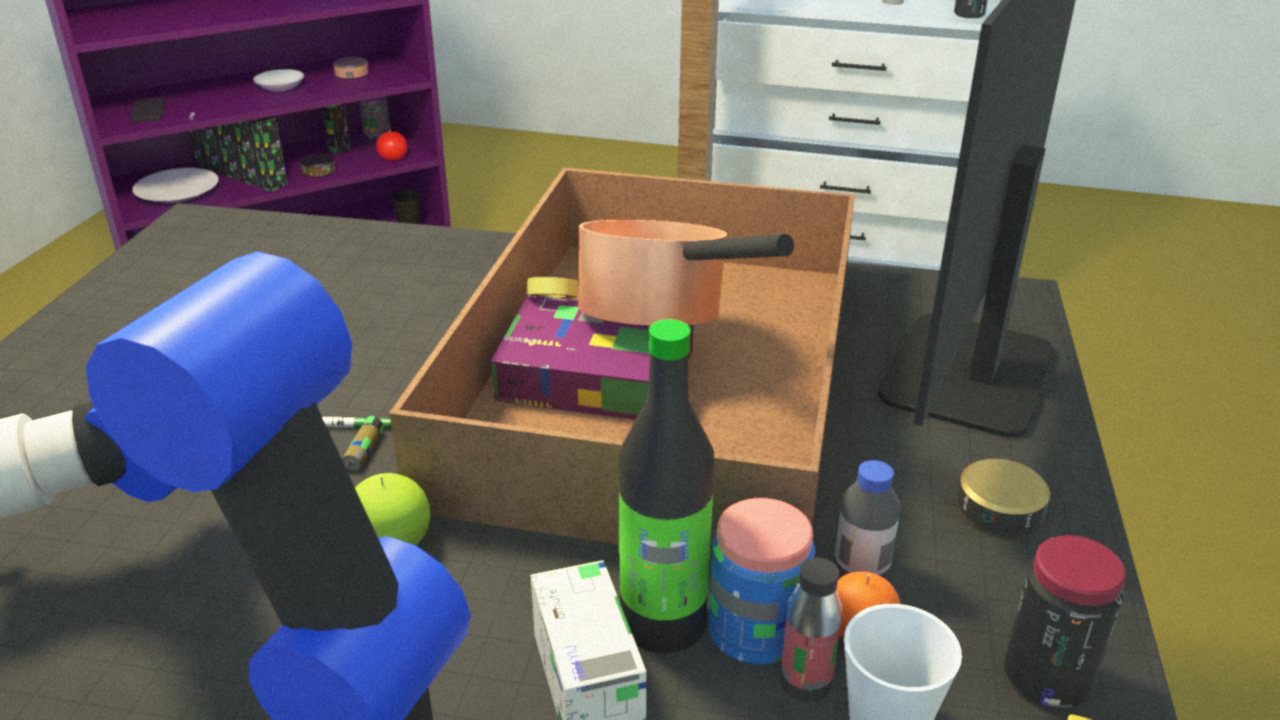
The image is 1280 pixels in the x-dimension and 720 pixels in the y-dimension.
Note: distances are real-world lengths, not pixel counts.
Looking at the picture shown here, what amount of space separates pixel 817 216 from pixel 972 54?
1373mm

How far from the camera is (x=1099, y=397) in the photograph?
279.7 centimetres

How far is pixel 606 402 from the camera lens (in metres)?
1.224

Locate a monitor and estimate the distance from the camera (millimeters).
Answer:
(989,236), 1136 millimeters

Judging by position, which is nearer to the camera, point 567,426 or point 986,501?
point 986,501

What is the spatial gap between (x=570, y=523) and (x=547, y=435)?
0.340 feet

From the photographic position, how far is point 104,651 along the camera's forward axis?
0.946 meters

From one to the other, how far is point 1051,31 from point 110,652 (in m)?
1.106

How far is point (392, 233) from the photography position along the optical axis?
162.5cm

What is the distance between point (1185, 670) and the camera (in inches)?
80.59

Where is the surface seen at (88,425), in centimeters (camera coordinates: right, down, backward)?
(-47.3, 5.6, -94.7)

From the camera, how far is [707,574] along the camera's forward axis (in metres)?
0.932

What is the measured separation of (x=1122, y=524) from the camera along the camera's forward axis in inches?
42.90

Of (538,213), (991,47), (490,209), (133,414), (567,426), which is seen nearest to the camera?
(133,414)

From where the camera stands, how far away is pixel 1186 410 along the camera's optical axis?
2.750 metres

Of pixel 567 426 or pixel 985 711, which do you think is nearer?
pixel 985 711

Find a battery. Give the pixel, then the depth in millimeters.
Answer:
[362, 443], 1163 millimeters

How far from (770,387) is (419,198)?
1943 mm

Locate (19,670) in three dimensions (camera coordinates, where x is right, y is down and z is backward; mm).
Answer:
(-521, 261, -928)
